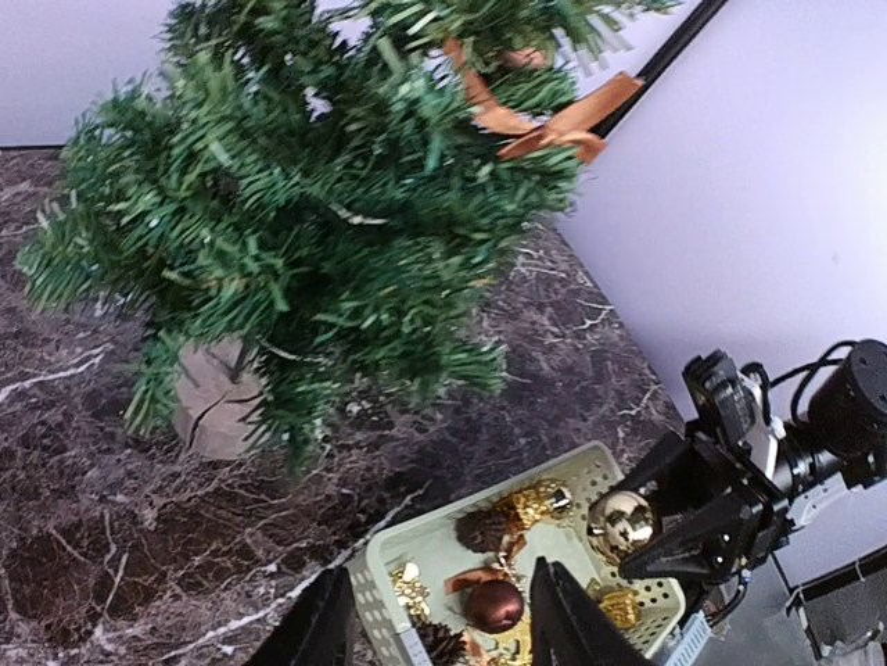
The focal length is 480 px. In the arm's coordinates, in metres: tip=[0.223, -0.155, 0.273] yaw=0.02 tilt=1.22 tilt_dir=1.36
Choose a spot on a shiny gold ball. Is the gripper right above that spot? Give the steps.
Shiny gold ball: pixel (621, 525)
Spot straight below the gripper: (235, 637)
Error right in the picture ≈ 0.169 m
Error up in the picture ≈ 0.062 m
Picture right, in the arm's axes = (cos(yaw), sin(yaw)) = (cos(0.02), sin(0.02)) = (1.000, 0.020)
Picture up, in the arm's axes = (-sin(yaw), cos(yaw)) = (-0.020, 1.000)
Move = error right × picture right + error up × picture up = 0.169 × (1.000, 0.020) + 0.062 × (-0.020, 1.000) = (0.168, 0.065) m
New position = tip + move = (0.223, -0.155) + (0.168, 0.065) = (0.391, -0.090) m
Length of the move = √(0.168² + 0.065²) = 0.180 m
Lined up (within 0.02 m)? 0.180 ≥ 0.02, so no
